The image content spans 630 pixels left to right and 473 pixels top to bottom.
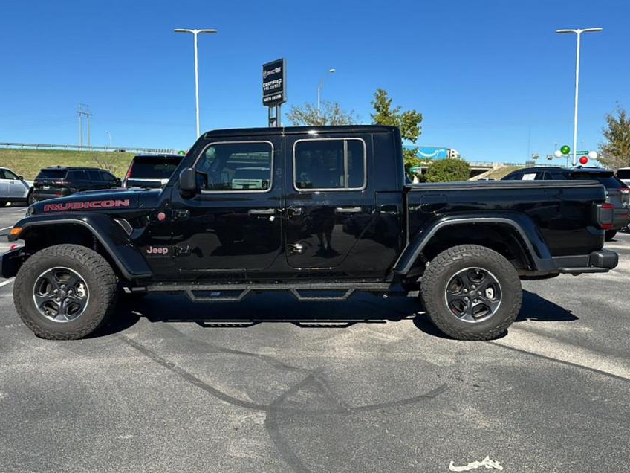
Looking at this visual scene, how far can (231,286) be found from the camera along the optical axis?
4813 mm

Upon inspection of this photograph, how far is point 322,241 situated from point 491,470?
8.28ft

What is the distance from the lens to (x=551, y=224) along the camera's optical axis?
4.72 m

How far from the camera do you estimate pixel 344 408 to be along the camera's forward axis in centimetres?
341

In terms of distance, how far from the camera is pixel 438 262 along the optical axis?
4.72 m

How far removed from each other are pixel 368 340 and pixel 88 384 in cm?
240

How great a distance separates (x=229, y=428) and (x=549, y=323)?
3704 mm

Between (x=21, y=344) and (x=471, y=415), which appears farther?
(x=21, y=344)

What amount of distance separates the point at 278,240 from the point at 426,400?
77.7 inches

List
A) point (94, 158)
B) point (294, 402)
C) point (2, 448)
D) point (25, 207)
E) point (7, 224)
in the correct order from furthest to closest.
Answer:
point (94, 158)
point (25, 207)
point (7, 224)
point (294, 402)
point (2, 448)

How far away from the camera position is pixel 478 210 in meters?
4.68

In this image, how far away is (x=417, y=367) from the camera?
13.6ft

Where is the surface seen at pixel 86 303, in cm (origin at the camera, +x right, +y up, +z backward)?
(-211, -61, -476)

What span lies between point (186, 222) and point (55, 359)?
5.19 ft

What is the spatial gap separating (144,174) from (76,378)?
838 cm

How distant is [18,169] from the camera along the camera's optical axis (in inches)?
1998

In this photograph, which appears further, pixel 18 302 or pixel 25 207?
pixel 25 207

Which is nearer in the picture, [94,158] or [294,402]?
[294,402]

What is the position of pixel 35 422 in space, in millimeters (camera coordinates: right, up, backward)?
(-1742, -1159, -3218)

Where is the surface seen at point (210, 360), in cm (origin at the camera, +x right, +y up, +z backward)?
(-87, -103, -430)

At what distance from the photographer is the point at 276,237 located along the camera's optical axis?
4775 mm

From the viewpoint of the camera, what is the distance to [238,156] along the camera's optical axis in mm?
4905

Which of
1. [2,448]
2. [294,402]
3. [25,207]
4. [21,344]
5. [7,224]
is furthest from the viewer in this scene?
[25,207]
